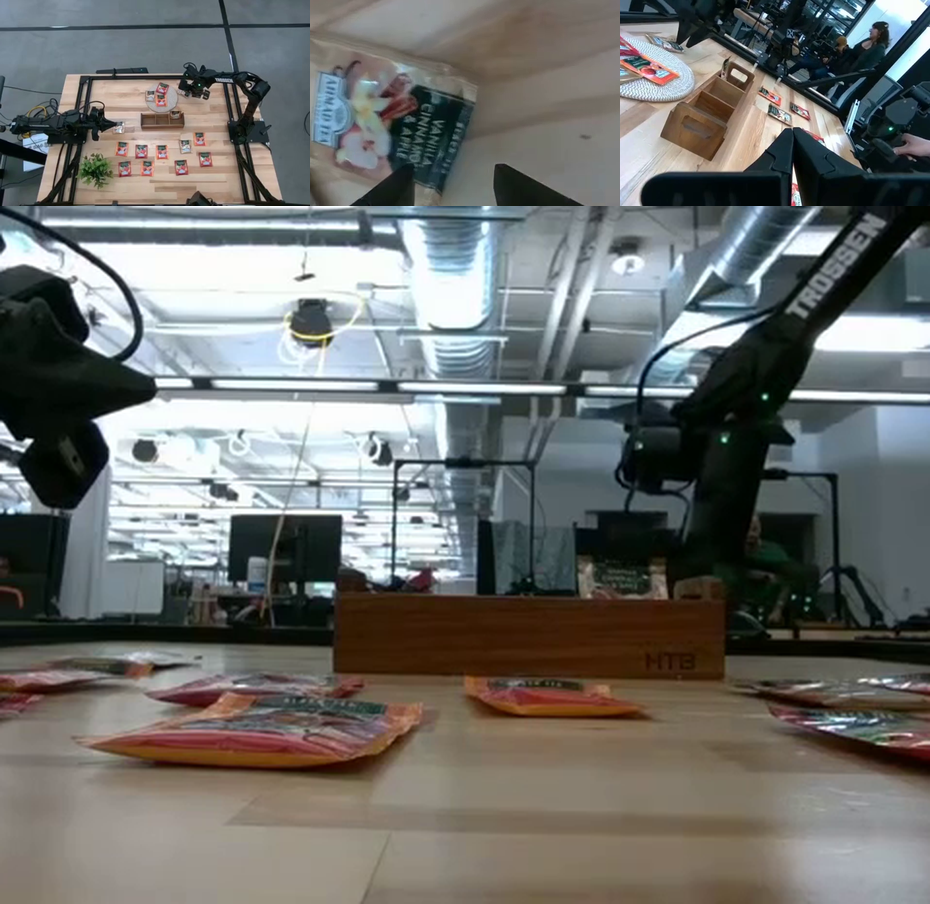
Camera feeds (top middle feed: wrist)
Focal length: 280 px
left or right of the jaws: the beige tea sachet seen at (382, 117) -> left
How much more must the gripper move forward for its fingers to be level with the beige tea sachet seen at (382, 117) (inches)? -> 0.6 in
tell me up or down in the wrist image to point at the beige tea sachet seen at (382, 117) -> up
